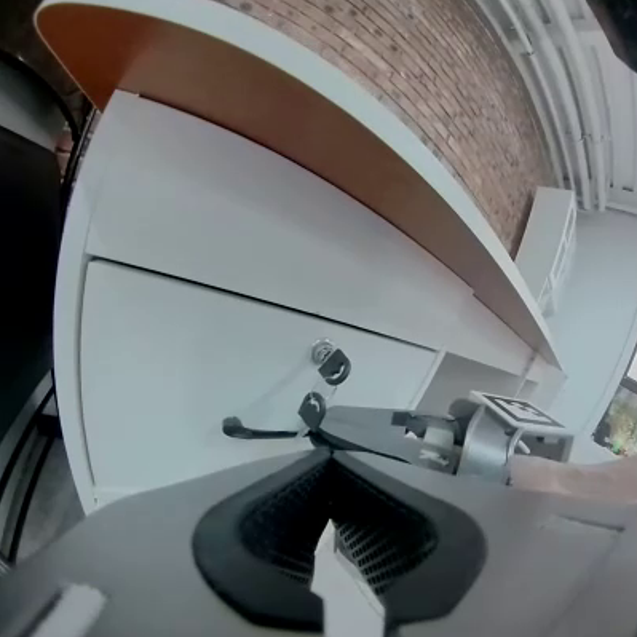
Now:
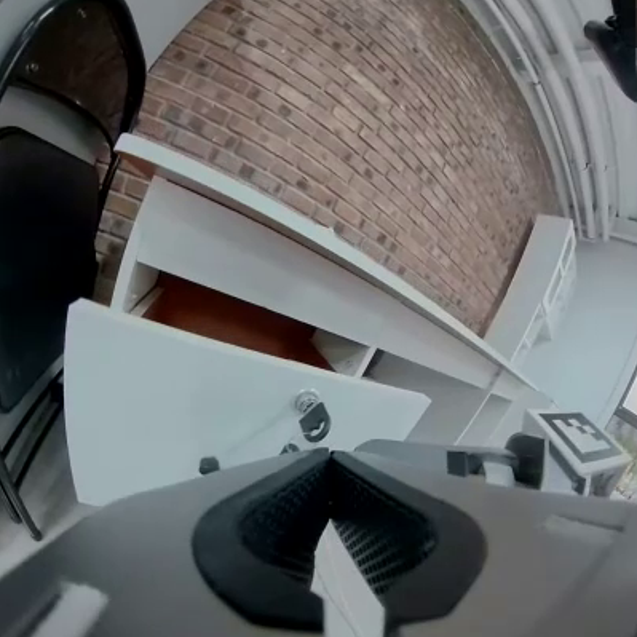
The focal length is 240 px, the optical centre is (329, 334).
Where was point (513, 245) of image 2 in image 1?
[515, 219]
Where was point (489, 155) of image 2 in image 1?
[489, 126]
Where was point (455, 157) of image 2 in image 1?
[458, 128]
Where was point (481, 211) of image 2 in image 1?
[485, 184]
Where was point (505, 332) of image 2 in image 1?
hidden
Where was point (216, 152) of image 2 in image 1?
hidden
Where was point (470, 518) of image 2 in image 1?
on the gripper
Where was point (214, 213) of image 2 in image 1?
[230, 149]
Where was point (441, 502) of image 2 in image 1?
on the gripper
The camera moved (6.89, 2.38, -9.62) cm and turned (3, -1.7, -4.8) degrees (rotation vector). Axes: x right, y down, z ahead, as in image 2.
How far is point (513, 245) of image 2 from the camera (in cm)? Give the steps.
Match in image 1: (515, 219)
Lens distortion: too large to triangulate
Estimated depth ~ 142.2 cm
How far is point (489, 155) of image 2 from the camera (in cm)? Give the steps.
Match in image 1: (489, 126)
Lens distortion: too large to triangulate
Estimated depth ~ 101.8 cm
